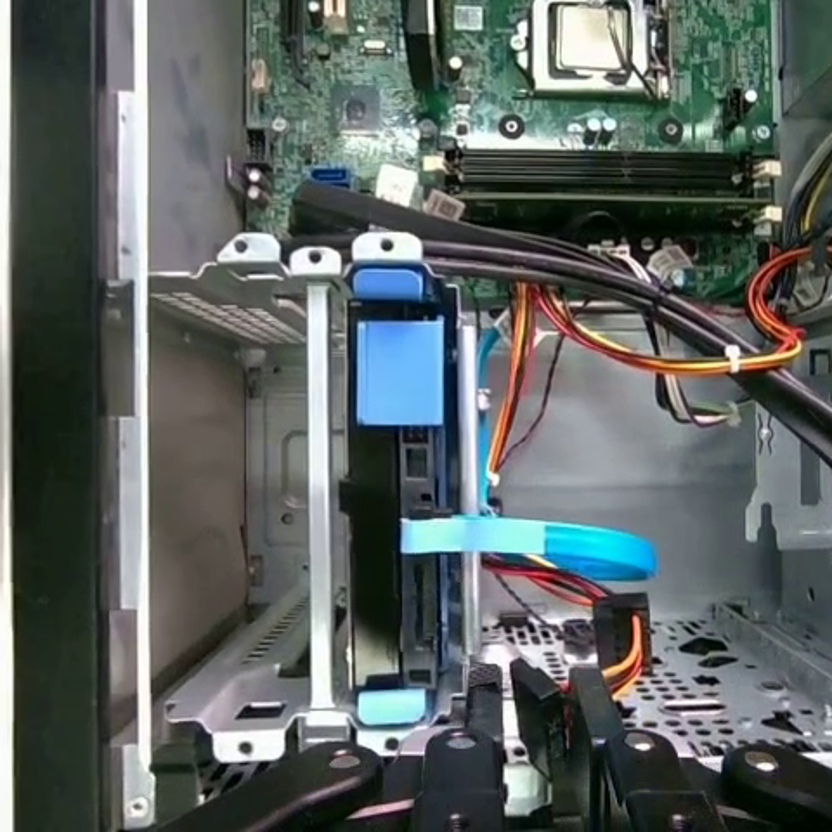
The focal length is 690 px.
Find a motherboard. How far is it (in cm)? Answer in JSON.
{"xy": [591, 122], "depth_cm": 31.0}
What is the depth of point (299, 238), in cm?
25.6
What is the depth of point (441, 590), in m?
0.181
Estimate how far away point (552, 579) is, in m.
0.215
